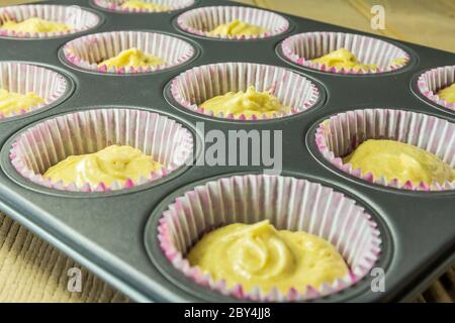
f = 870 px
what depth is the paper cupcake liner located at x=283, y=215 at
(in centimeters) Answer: 28.9 centimeters
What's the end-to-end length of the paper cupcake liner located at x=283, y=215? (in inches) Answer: 2.8 inches
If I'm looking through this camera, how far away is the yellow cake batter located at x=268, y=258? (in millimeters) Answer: 260 millimeters
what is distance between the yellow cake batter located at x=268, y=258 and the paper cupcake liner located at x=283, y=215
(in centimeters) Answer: 3.2 centimeters
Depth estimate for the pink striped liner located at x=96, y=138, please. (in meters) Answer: 0.338 meters
